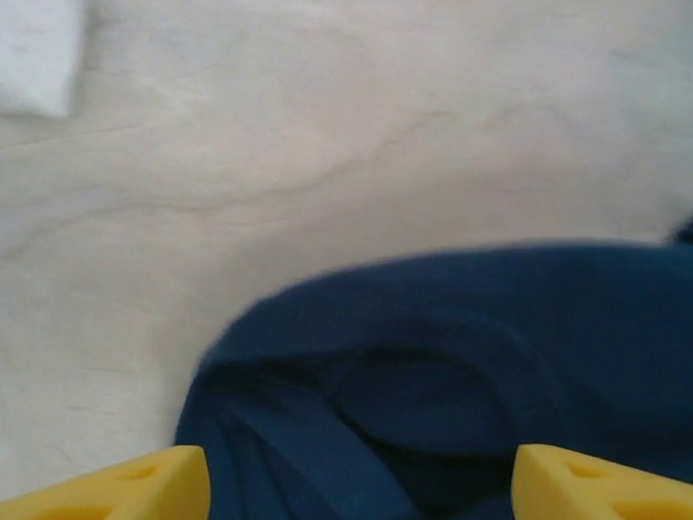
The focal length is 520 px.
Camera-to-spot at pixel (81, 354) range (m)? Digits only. 0.224
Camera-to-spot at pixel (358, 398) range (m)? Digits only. 0.222
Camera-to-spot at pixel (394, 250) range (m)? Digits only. 0.286
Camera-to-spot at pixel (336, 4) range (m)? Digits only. 0.341
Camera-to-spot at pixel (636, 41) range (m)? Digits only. 0.418
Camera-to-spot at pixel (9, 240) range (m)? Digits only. 0.233
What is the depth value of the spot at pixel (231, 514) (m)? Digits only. 0.206
